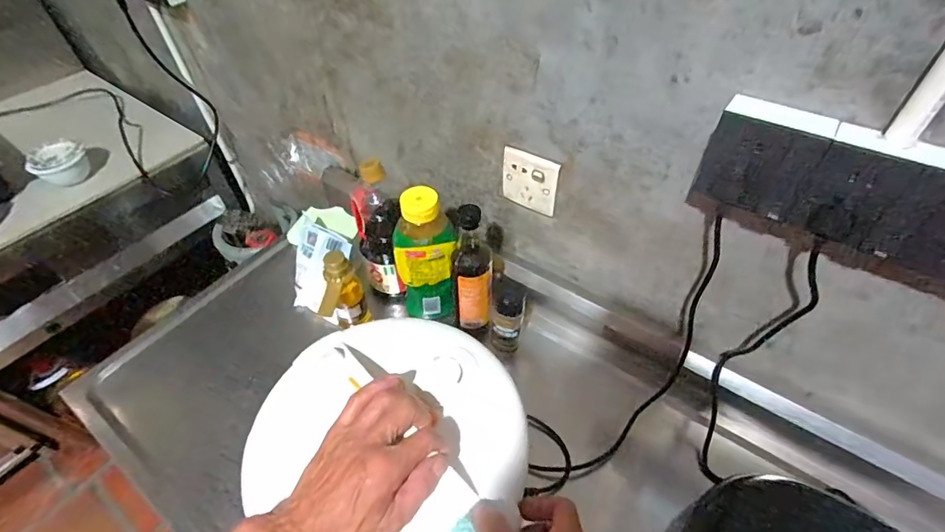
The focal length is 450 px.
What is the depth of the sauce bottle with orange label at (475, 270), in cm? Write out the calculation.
Endpoints: (472, 204), (472, 335)
Real size ≈ 19.5 cm
Size in the image = 335 - 204 = 131 px
Distance = focal length × real size / size in the image = 450 × 19.5 / 131 = 67.0 cm
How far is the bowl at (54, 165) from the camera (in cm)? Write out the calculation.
Endpoints: (24, 164), (91, 164)
Real size ≈ 16.2 cm
Size in the image = 91 - 24 = 67 px
Distance = focal length × real size / size in the image = 450 × 16.2 / 67 = 108.8 cm
